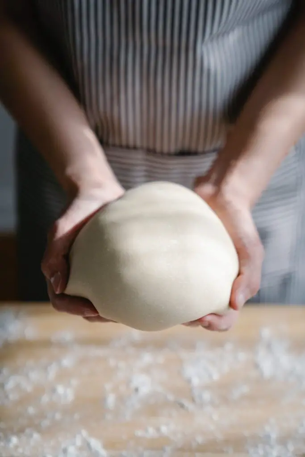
**Question:** How much more remote from the camera is the spot at pixel (94, 378) than the spot at pixel (136, 255)? Answer in a sentence.
**Answer:** The spot at pixel (94, 378) sits deeper in the scene than the spot at pixel (136, 255), by 0.215 metres.

**Question:** camera to the dough at (154, 259) distance pls
Answer in a sentence.
**Answer:** The dough at (154, 259) has a depth from the camera of 0.894 metres.

**Question:** How far does the camera sit from the spot at pixel (78, 28)? Answer in a sentence.
**Answer:** The spot at pixel (78, 28) is at a depth of 1.049 metres.

**Question:** Work out how far the spot at pixel (290, 53) is from the camera's viewpoint. Answer in a sentence.
**Answer:** From where the picture was taken, the spot at pixel (290, 53) is about 1.071 metres away.

**Question:** Measure how far the dough at (154, 259) and the spot at pixel (78, 28) are from each other. Answer in a sentence.
**Answer:** Measured in 3D, the distance from the dough at (154, 259) to the spot at pixel (78, 28) is 0.352 metres.

**Question:** How much is the distance from the spot at pixel (290, 53) to the spot at pixel (136, 255)? Answer in a sentence.
**Answer:** Going straight from the spot at pixel (290, 53) to the spot at pixel (136, 255) covers 0.382 metres.

